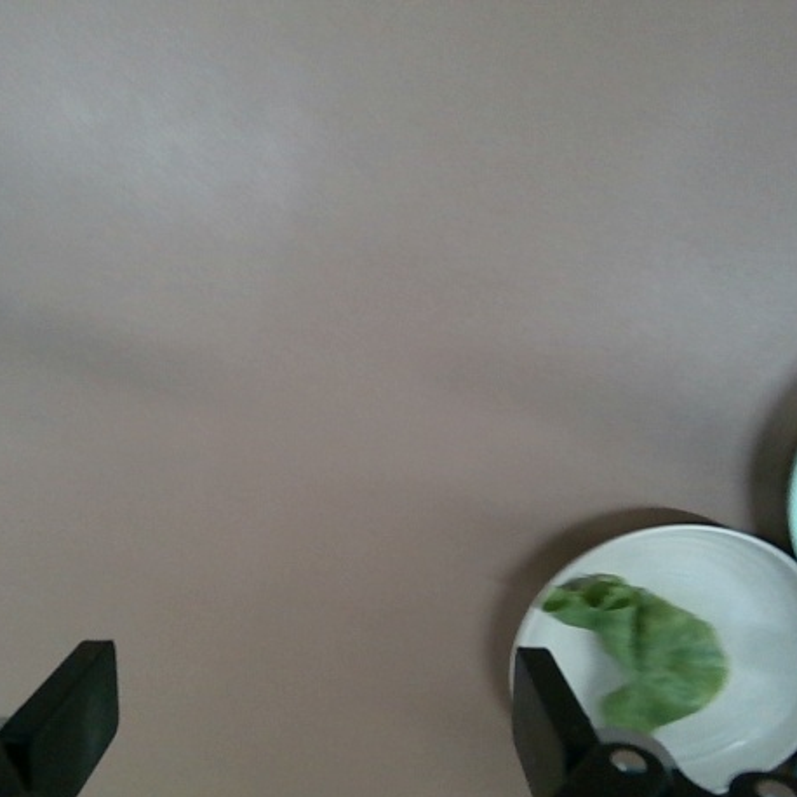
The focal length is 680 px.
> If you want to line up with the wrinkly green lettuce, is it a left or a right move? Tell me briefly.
Going by the photo, right.
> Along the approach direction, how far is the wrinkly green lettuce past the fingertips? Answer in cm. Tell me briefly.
Something like 26.3cm.
